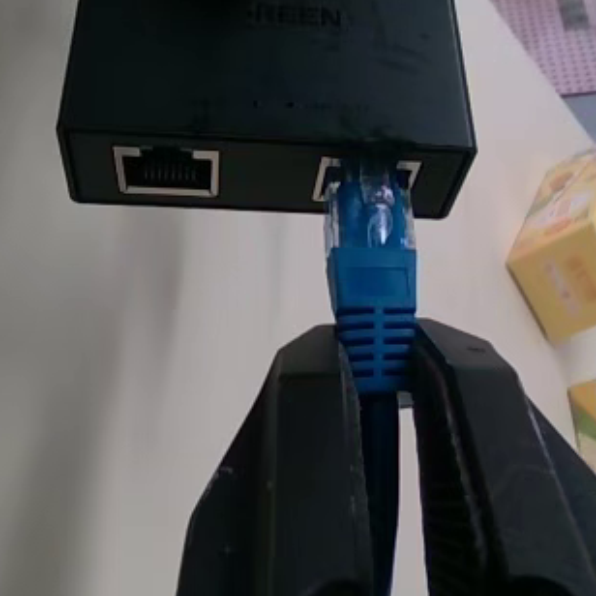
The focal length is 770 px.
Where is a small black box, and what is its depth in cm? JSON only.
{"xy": [219, 76], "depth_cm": 12.1}
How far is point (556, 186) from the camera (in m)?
0.53
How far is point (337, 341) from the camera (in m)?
0.10
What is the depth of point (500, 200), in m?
0.49
